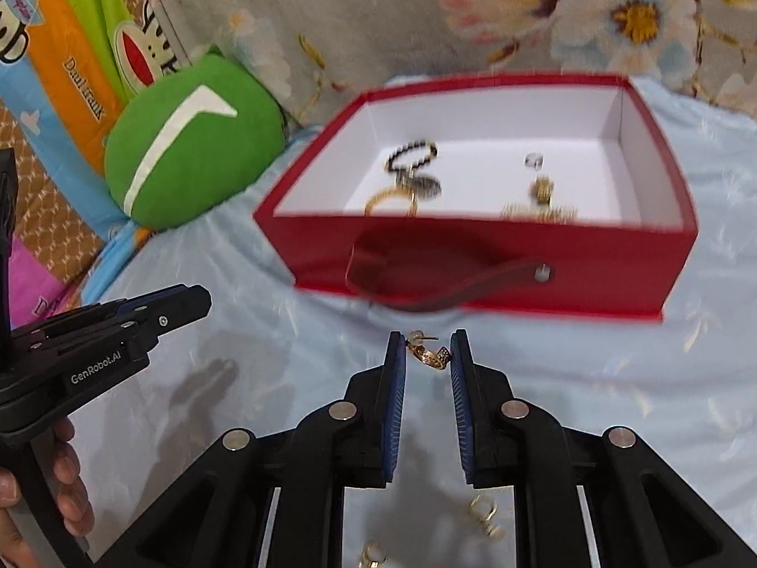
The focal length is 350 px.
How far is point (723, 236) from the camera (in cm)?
25.7
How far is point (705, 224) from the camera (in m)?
0.273
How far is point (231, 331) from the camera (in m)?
0.291
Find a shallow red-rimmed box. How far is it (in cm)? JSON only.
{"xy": [610, 164], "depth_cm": 34.0}
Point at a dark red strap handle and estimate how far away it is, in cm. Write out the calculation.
Position in the image: (441, 276)
Endpoints: (346, 274), (519, 285)
Size in pixels = sqrt((519 - 346)^2 + (285 - 274)^2) = 173 px
True size: about 11.6 cm
Depth = focal length * true size / size in pixels = 350 * 11.6 / 173 = 23.5 cm
